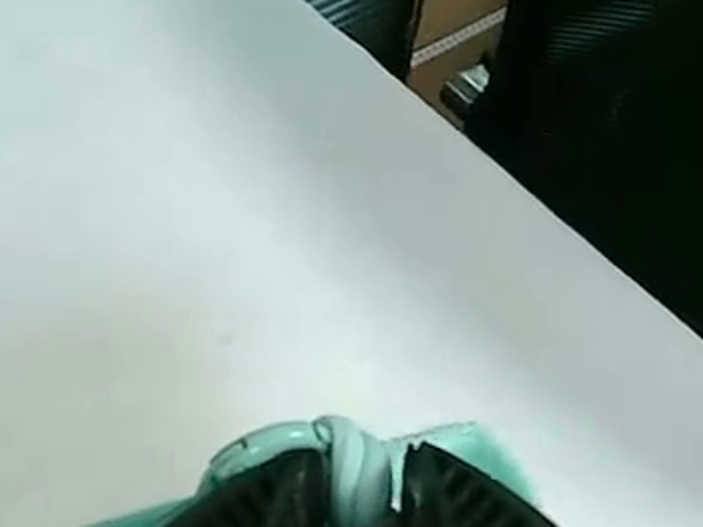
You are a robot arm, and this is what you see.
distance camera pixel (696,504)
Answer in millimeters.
393 millimeters
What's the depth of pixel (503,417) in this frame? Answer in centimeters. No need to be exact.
40 centimeters
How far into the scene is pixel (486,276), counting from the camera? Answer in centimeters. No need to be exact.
44 centimeters
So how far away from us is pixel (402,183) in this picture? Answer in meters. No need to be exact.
0.47 meters
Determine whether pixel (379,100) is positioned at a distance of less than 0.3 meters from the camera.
no
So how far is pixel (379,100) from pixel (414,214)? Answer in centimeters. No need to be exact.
8 centimeters
